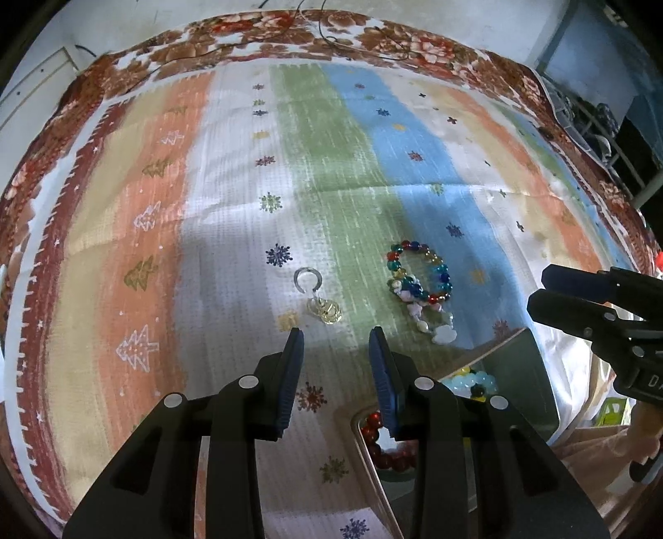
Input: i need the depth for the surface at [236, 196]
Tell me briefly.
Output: About 23.1 cm from the camera.
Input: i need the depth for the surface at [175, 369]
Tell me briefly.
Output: About 15.2 cm from the camera.
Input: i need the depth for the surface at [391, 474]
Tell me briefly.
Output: About 14.4 cm from the camera.
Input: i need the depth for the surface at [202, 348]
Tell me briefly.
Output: About 16.5 cm from the camera.
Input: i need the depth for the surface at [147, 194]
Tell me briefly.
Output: About 21.6 cm from the camera.
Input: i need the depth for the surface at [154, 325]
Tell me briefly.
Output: About 16.4 cm from the camera.
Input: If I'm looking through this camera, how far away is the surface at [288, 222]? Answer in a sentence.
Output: Its depth is about 22.8 cm.
